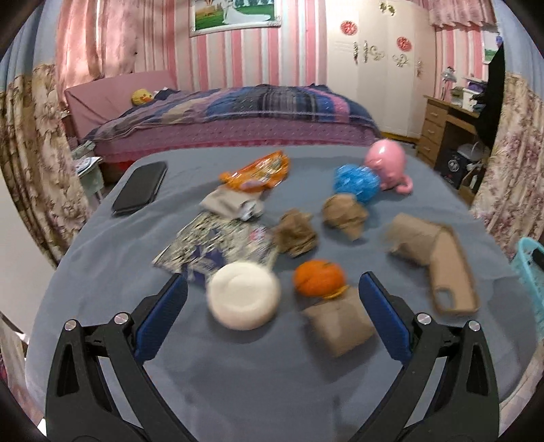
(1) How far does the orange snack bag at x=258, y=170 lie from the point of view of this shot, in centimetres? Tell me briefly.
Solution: In camera coordinates, the orange snack bag at x=258, y=170 has a depth of 34.5 cm.
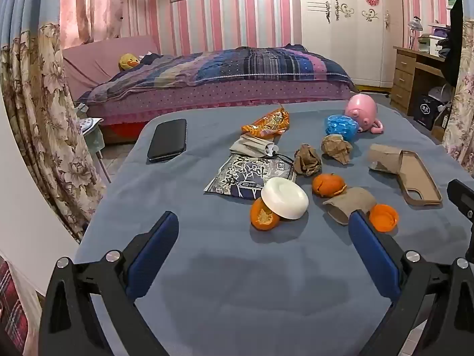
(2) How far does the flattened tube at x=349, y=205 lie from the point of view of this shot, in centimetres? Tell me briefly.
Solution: In camera coordinates, the flattened tube at x=349, y=205 has a depth of 22.4 cm.
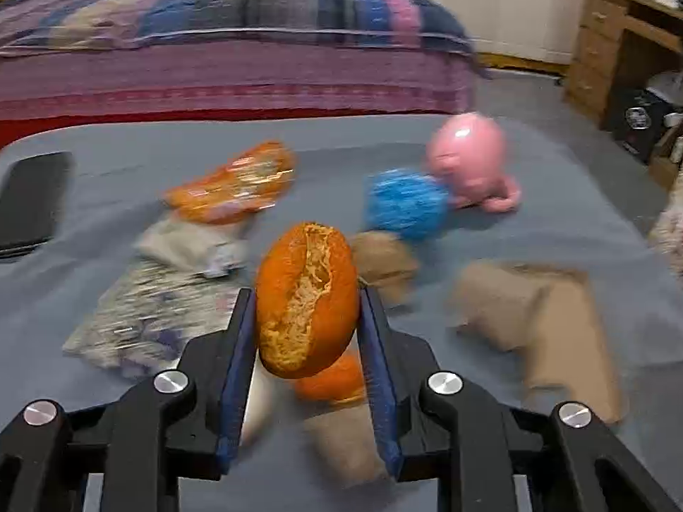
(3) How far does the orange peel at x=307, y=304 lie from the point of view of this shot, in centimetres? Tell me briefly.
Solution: In camera coordinates, the orange peel at x=307, y=304 has a depth of 10.5 cm.
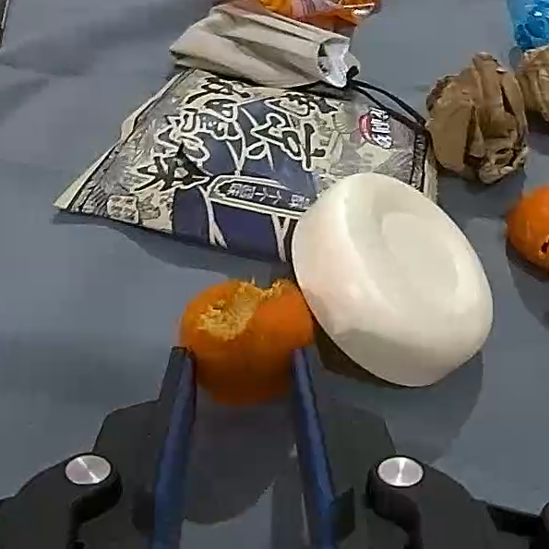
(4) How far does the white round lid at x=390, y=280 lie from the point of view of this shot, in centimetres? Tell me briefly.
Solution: In camera coordinates, the white round lid at x=390, y=280 has a depth of 13.3 cm.
